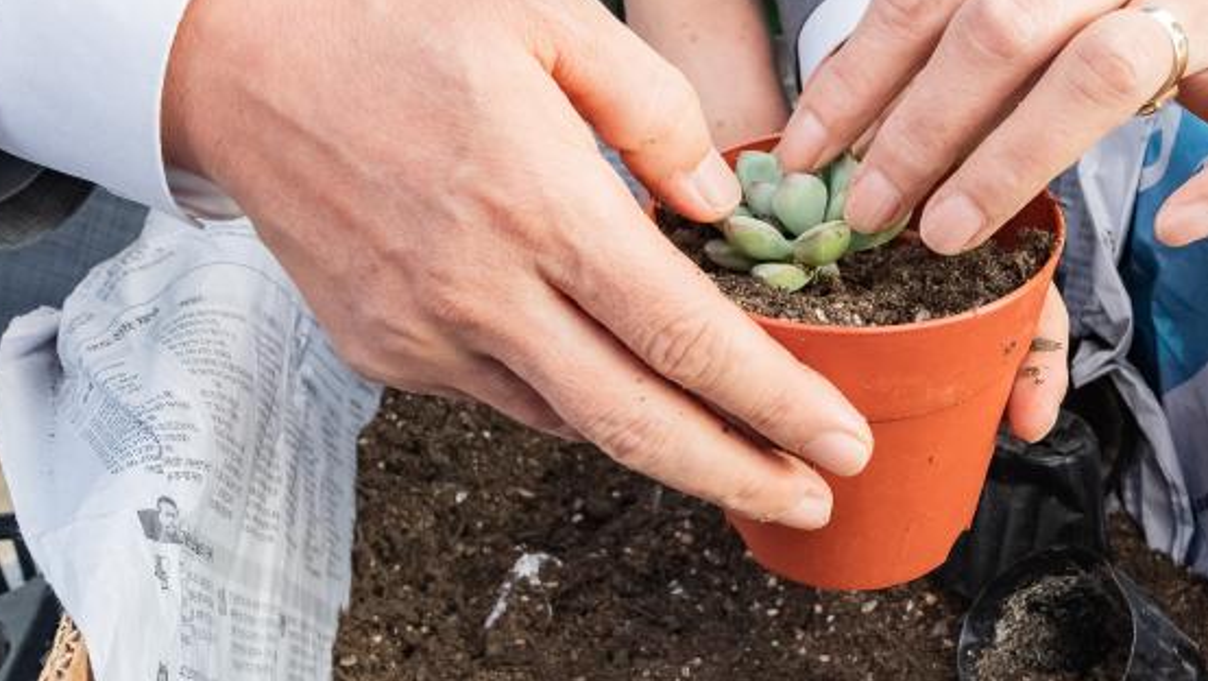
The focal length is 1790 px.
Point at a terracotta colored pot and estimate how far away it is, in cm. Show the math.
Pixel: (912, 428)
Endpoints: (825, 586), (1039, 197)
Size in pixels = √((1039 − 825)² + (586 − 197)²) = 444 px
Actual size ≈ 10.5 cm
Distance = focal length × actual size / size in pixels = 1790 × 10.5 / 444 = 42.3 cm
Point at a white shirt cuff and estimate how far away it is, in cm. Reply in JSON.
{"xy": [97, 33], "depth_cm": 38.9}
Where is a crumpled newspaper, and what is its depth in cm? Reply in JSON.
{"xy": [190, 492], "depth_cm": 44.2}
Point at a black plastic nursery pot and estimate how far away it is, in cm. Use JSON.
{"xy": [1080, 662], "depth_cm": 48.4}
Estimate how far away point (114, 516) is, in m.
0.42
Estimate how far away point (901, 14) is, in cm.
42.6
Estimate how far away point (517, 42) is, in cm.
36.9
